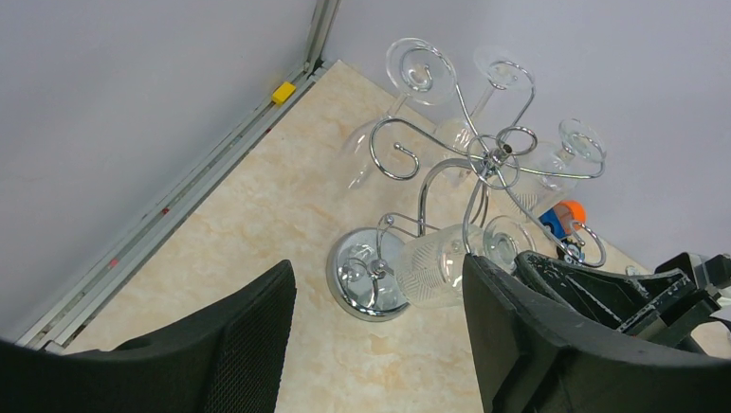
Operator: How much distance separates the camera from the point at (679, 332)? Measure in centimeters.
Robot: 25.6 cm
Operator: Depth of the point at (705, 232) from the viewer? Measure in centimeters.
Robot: 73.9 cm
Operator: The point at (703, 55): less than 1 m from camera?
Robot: yep
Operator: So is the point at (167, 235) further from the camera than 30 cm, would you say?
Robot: yep
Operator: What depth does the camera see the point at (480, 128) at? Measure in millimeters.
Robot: 805 mm
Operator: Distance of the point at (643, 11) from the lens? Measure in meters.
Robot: 0.551 m
